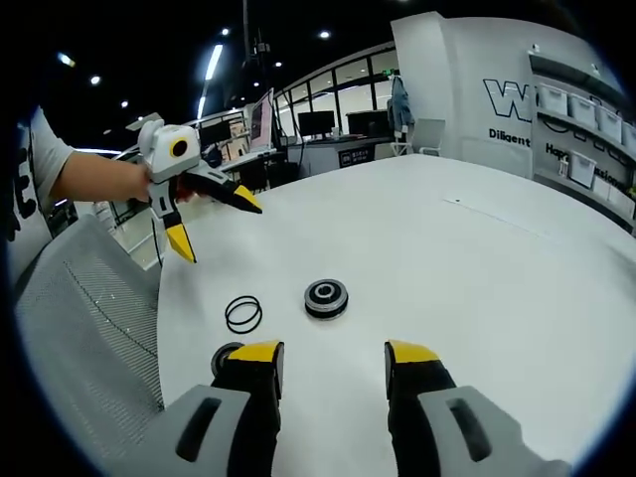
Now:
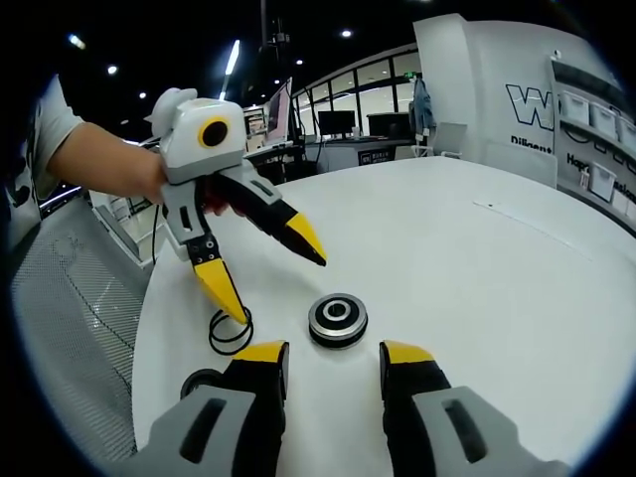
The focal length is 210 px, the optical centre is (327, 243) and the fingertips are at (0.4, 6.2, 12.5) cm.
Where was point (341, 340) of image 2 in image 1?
[329, 311]
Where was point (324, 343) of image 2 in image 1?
[316, 314]
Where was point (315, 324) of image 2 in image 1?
[309, 301]
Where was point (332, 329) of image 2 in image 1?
[322, 303]
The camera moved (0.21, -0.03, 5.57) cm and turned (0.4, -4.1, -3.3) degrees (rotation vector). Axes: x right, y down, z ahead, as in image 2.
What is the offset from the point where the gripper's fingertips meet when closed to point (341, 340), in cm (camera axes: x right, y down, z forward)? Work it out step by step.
Match in image 1: (329, 311)
Lens distortion: too large to triangulate
Depth ≈ 12.8 cm
Right of the camera ≈ 1.0 cm
Down from the camera ≈ 6.4 cm
From the fingertips = (right, down, depth) − fingertips = (1.0, 6.4, 12.8) − (0.4, 6.2, 12.5) = (0.6, 0.2, 0.3) cm
If I closed now, would that point be between the fingertips? yes
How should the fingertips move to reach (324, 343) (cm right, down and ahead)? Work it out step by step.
Match in image 1: (316, 314)
Lens distortion: too large to triangulate
Depth ≈ 13.3 cm
Right of the camera ≈ -0.2 cm
Down from the camera ≈ 6.9 cm
From the fingertips = (right, down, depth) − fingertips = (-0.2, 6.9, 13.3) − (0.4, 6.2, 12.5) = (-0.6, 0.7, 0.8) cm
If I closed now, would that point be between the fingertips? maybe
